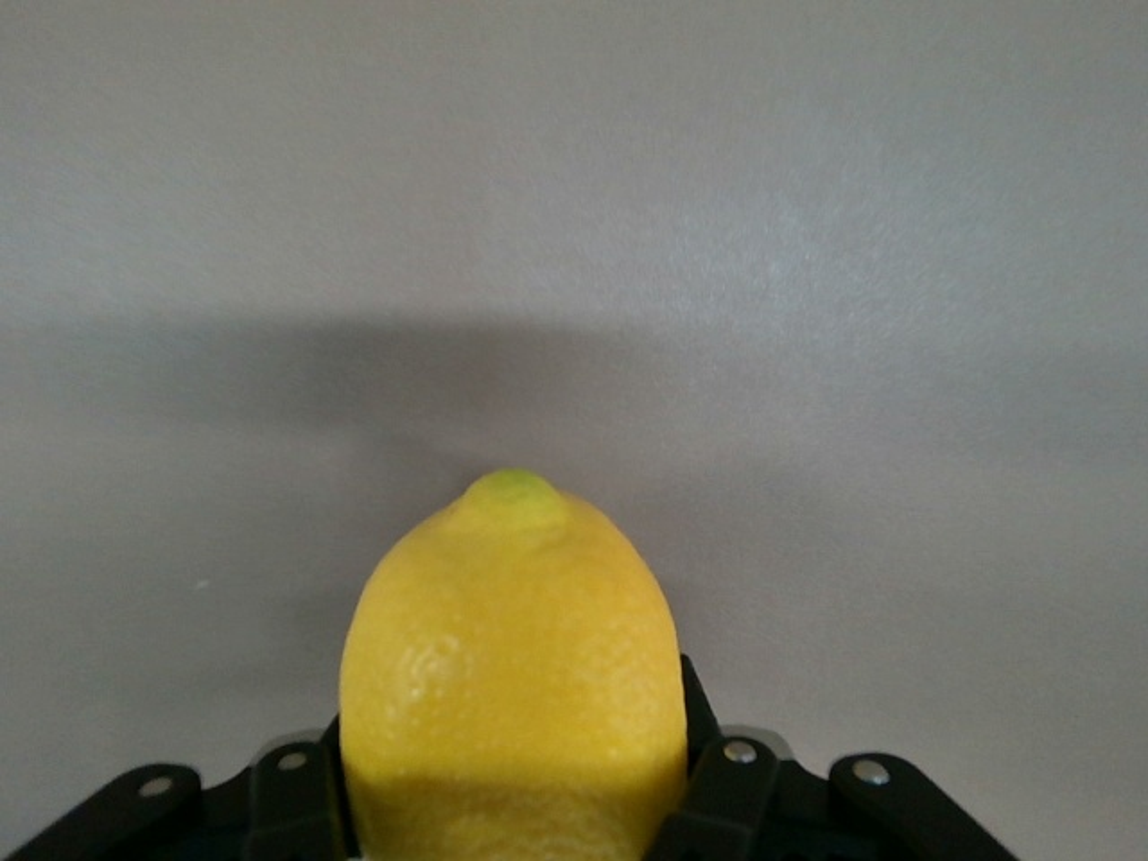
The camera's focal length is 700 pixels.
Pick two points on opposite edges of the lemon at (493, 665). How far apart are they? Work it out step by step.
Actual size ≈ 5.7 cm
Endpoints: (343, 665), (678, 665)
Apparent size = 678 − 343 = 335 px
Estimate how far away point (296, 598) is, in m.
0.211
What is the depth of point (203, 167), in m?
0.191
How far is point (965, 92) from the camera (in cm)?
18.3
